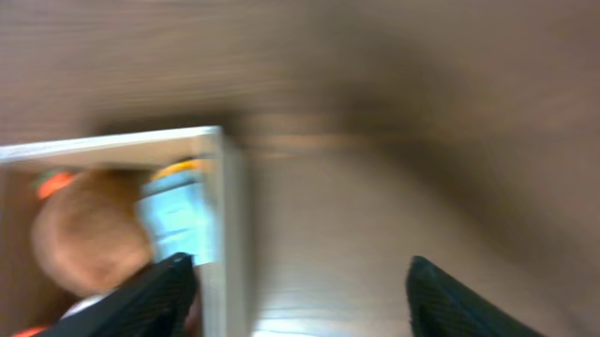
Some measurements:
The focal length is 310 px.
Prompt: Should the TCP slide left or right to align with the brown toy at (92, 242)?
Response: Looks like left.

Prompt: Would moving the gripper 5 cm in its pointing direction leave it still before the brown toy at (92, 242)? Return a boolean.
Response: true

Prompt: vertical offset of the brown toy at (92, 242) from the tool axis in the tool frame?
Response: You'd move 8.0 cm down.

